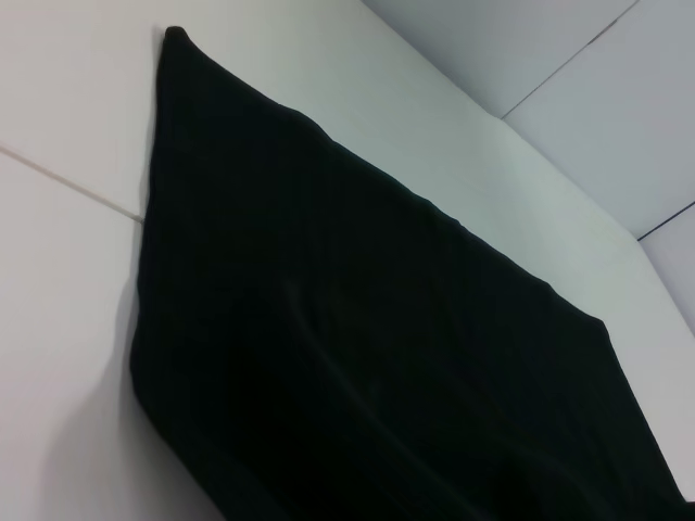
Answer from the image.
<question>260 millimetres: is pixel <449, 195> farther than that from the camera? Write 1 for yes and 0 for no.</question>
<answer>1</answer>
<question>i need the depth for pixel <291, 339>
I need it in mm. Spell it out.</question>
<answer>Three hundred ten millimetres.</answer>
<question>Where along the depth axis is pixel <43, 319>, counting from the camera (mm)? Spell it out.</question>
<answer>Two hundred forty millimetres.</answer>
